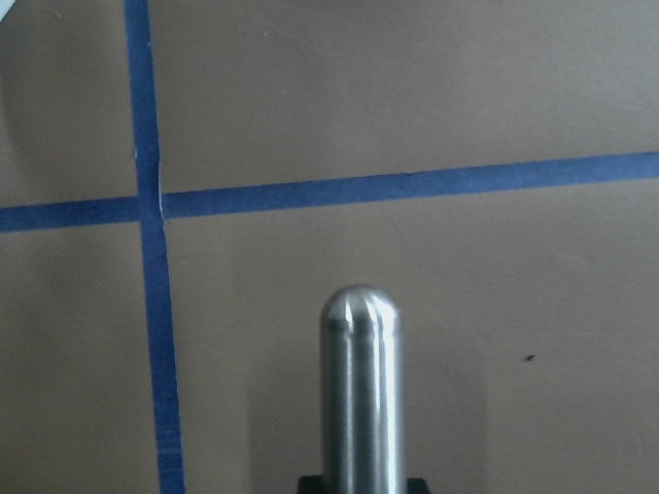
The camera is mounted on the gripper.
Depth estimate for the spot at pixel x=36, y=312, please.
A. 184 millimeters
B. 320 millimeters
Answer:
A
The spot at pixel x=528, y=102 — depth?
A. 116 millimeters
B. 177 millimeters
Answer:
B
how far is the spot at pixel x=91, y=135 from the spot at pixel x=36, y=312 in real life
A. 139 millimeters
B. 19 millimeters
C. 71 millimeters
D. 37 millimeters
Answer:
C
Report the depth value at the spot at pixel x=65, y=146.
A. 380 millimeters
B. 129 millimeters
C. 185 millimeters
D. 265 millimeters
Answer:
C
